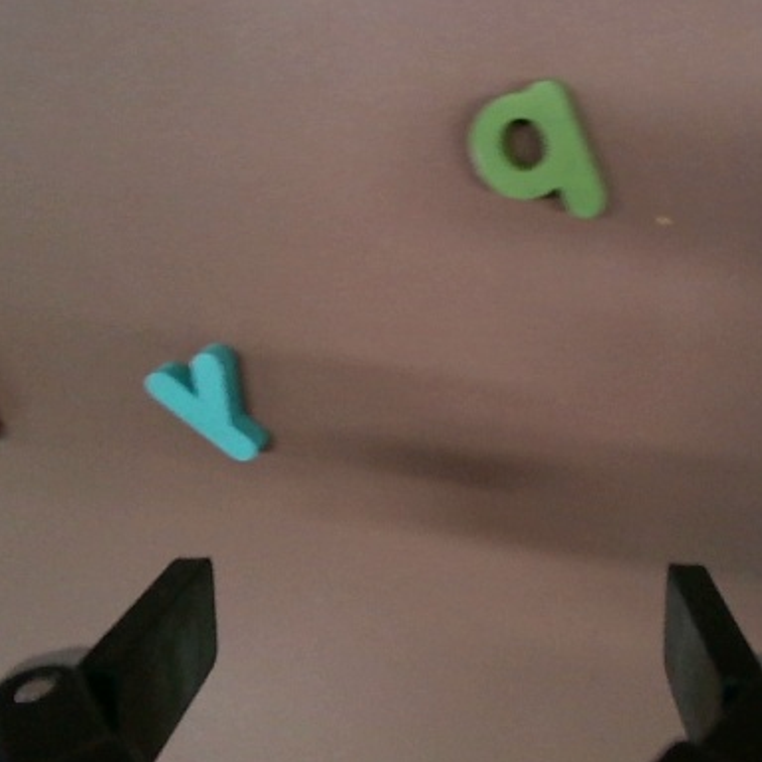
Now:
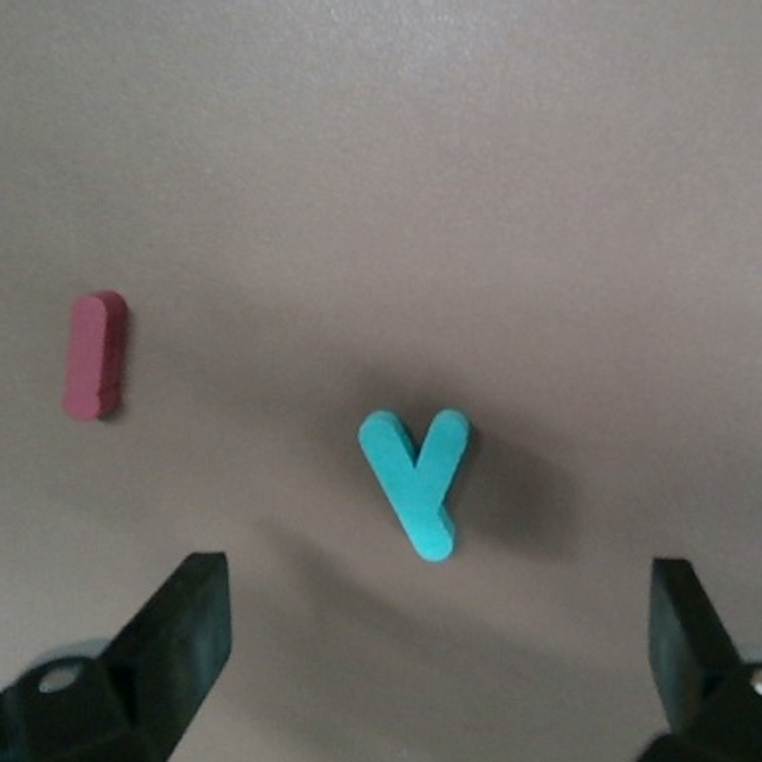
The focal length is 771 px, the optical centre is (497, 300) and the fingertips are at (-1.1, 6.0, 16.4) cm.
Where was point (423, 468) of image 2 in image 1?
[205, 396]
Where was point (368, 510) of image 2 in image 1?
[187, 441]
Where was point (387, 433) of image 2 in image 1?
[166, 380]
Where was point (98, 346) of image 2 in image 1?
out of view
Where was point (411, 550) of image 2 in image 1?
[231, 459]
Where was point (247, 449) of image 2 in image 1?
[92, 425]
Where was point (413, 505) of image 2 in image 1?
[212, 426]
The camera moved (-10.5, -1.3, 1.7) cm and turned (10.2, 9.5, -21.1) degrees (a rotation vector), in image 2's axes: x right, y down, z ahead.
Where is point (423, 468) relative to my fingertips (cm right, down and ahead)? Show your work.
Same point in image 1: (205, 396)
Lens distortion: small
Corrected for the turn = (205, 396) rotated by (-10.2, -9.5, 21.1) degrees = (-5, 400)
Parallax in x = -5 - 423 = -428 px
Pixels from centre = -5 - 497 = -502 px
Depth = (focal length * move right - pixels from centre * move ahead) / parallax = (771 * (-10.5) - (-502) * 1.7) / (-428) = (-8095.5 - (-853.4)) / (-428) = -7242.1 / (-428) = 16.9 cm
Right of the camera = (x - centre x) * depth / focal length = (423 - 497) * 16.9 / 771 = -1.6 cm
Down from the camera = (y - centre y) * depth / focal length = (468 - 300) * 16.9 / 771 = 3.7 cm
From the fingertips = (right, down, depth) - fingertips = (-1.6, 3.7, 16.9) - (-1.1, 6.0, 16.4) = (-0.5, -2.3, 0.5) cm
Is that point where the fingertips would close? no
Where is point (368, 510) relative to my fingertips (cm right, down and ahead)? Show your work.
Same point in image 1: (187, 441)
Lens distortion: small
Corrected for the turn = (187, 441) rotated by (-10.2, -9.5, 21.1) degrees = (-49, 441)
Parallax in x = -49 - 368 = -417 px
Pixels from centre = -49 - 497 = -546 px
Depth = (focal length * move right - pixels from centre * move ahead) / parallax = (771 * (-10.5) - (-546) * 1.7) / (-417) = (-8095.5 - (-928.2)) / (-417) = -7167.3 / (-417) = 17.2 cm
Right of the camera = (x - centre x) * depth / focal length = (368 - 497) * 17.2 / 771 = -2.9 cm
Down from the camera = (y - centre y) * depth / focal length = (510 - 300) * 17.2 / 771 = 4.7 cm
From the fingertips = (right, down, depth) - fingertips = (-2.9, 4.7, 17.2) - (-1.1, 6.0, 16.4) = (-1.8, -1.3, 0.8) cm
Is that point where the fingertips would close? maybe
